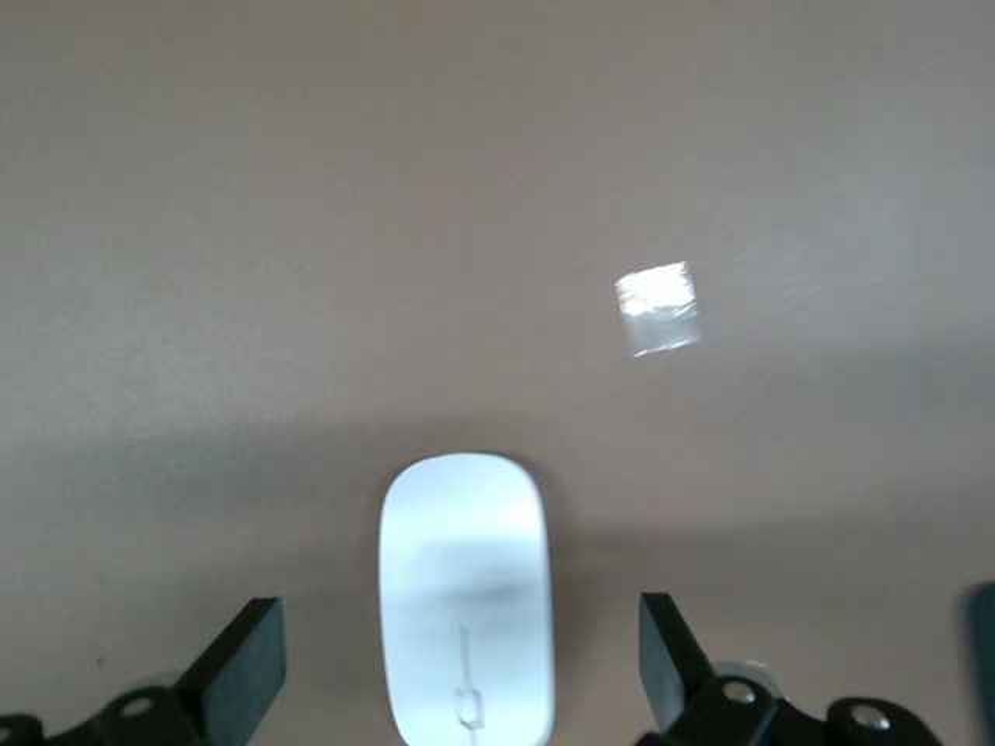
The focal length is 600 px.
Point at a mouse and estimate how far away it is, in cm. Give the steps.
Position in the image: (464, 544)
Endpoints: (379, 604), (550, 596)
Span in pixels = sqrt((550 - 379)**2 + (604 - 596)**2) = 171 px
Physical span ~ 6.2 cm
Distance = focal length * physical span / span in pixels = 600 * 6.2 / 171 = 21.8 cm
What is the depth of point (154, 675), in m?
0.23
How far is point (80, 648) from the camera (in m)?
0.23
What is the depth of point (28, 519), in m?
0.23
